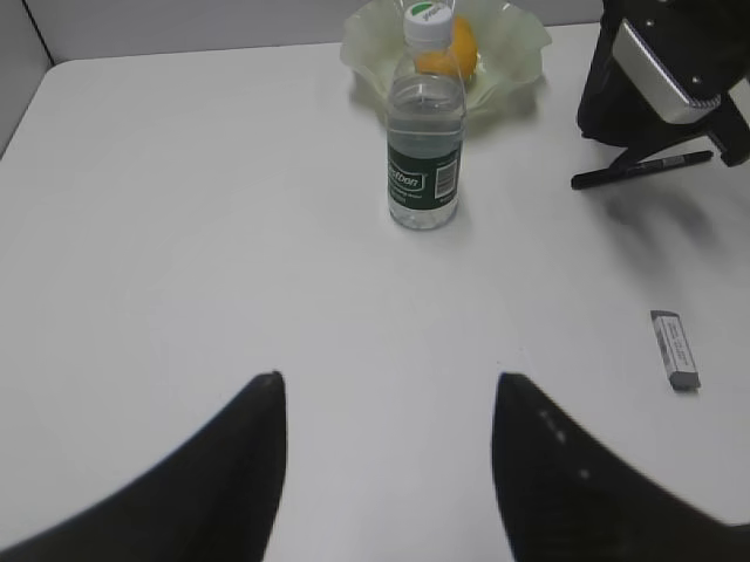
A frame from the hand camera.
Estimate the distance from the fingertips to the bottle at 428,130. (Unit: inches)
12.4 inches
